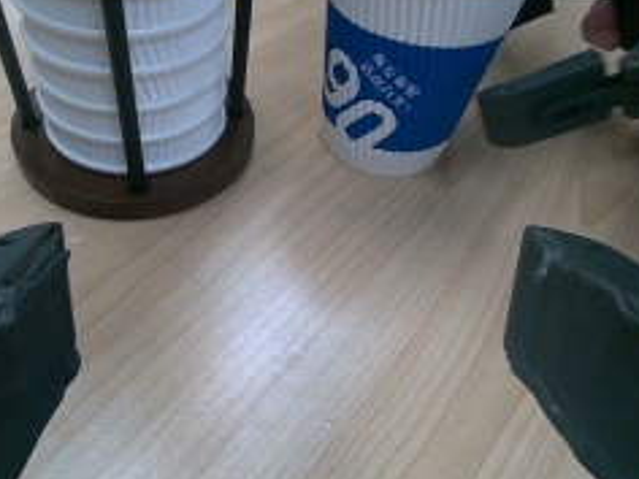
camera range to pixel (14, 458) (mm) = 79
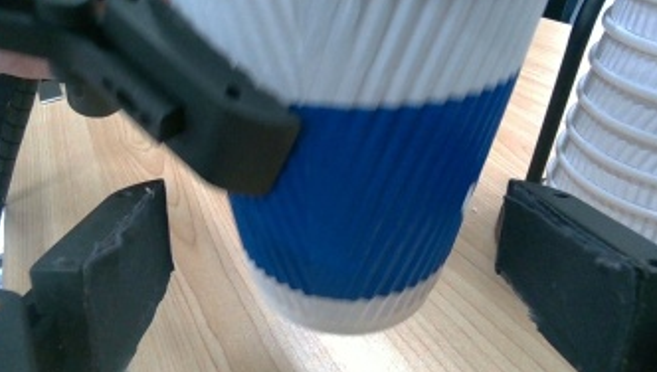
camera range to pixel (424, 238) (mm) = 73
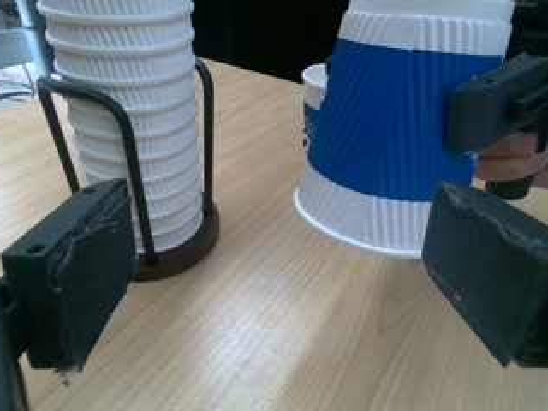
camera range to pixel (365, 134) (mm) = 142
